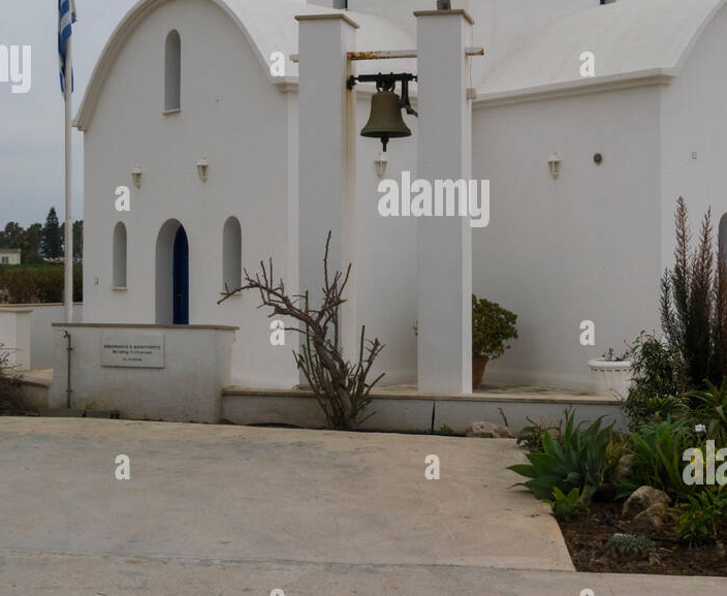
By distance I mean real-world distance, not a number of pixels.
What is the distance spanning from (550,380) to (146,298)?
20.4 ft

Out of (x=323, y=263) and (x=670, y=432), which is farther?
(x=323, y=263)

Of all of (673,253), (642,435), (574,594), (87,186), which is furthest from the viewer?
(87,186)

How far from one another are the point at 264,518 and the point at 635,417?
4.10 m

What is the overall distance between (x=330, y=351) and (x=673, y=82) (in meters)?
5.85

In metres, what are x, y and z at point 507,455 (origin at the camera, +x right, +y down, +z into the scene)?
(1.32, 1.44, 10.03)

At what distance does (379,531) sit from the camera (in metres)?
7.27

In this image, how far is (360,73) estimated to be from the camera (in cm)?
1431

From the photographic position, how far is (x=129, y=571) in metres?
6.25

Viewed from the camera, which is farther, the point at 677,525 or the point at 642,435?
the point at 642,435

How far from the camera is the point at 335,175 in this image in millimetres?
12003

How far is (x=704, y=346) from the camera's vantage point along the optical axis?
10.9 meters

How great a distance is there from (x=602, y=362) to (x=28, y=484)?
274 inches

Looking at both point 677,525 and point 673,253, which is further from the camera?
point 673,253

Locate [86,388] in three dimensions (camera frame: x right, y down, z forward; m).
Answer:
(-3.16, 1.03, 12.81)

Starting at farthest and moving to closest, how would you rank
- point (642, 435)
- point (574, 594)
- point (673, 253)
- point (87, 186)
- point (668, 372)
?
point (87, 186) → point (673, 253) → point (668, 372) → point (642, 435) → point (574, 594)

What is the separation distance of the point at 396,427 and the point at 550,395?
1797 millimetres

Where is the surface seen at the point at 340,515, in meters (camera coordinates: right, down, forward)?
(-0.16, 1.51, 7.67)

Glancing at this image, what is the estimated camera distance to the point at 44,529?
7.21 m

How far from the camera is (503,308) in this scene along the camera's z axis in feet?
50.7

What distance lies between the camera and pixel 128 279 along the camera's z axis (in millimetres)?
17164

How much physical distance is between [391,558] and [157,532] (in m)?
1.58

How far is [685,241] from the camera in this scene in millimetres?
12034
